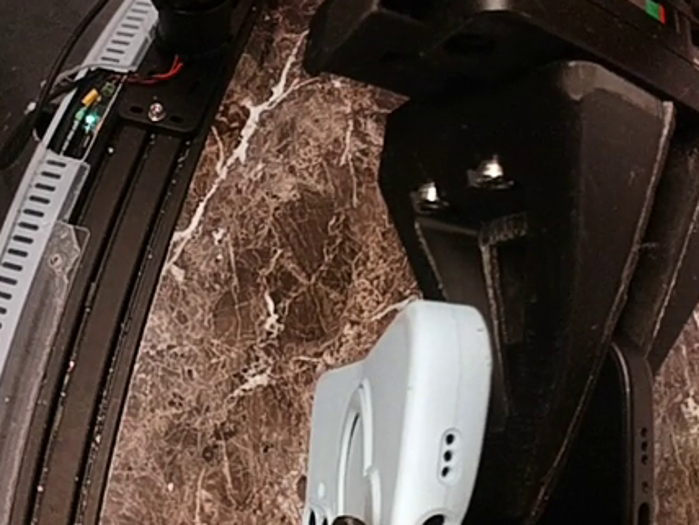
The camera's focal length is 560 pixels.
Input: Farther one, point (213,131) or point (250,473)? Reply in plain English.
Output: Comparing point (213,131) with point (250,473), the object at greater depth is point (213,131).
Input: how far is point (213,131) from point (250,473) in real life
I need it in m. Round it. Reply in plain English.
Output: As the crow flies, point (250,473) to point (213,131) is 0.26 m.
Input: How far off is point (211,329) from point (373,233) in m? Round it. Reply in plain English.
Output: Measured in 3D, the distance from point (373,233) to point (211,329) is 0.14 m.
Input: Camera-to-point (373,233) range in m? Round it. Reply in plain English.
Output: From where the picture was taken, point (373,233) is about 0.43 m away.
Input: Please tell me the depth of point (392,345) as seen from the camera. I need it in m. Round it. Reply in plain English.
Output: Measured from the camera, point (392,345) is 0.08 m away.
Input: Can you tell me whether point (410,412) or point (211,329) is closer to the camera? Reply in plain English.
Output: Of the two, point (410,412) and point (211,329), the one nearest the camera is point (410,412).
